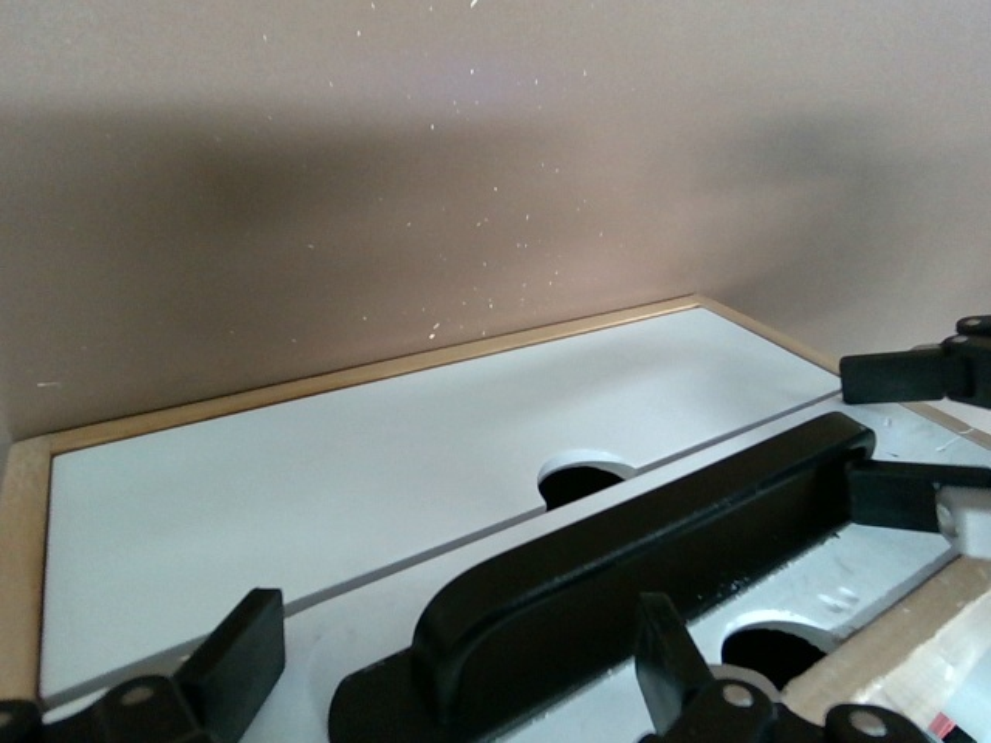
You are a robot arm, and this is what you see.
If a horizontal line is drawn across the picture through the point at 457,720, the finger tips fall above it.
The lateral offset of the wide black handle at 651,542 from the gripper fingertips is 5.0 centimetres to the right.
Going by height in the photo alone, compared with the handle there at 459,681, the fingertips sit higher.
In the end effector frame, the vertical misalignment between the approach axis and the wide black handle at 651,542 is 2.0 centimetres up.
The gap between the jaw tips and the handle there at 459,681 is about 3.3 centimetres.
